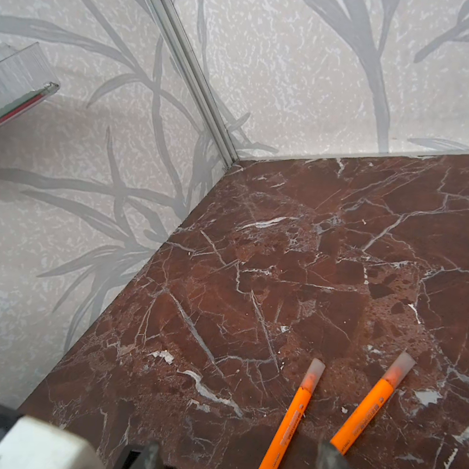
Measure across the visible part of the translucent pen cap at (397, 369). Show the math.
True size ≈ 3.5 cm
Edges: (388, 382), (410, 355)
Apparent size = √((410 - 388)² + (382 - 355)²) = 35 px
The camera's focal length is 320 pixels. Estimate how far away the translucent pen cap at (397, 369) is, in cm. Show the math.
Depth = focal length × true size / apparent size = 320 × 3.5 / 35 = 32.0 cm
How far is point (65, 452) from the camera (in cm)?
8.1
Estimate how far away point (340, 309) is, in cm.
40.6
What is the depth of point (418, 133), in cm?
54.5
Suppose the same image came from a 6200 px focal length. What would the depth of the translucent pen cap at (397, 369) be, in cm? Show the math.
Depth = focal length × true size / apparent size = 6200 × 3.5 / 35 = 620.0 cm
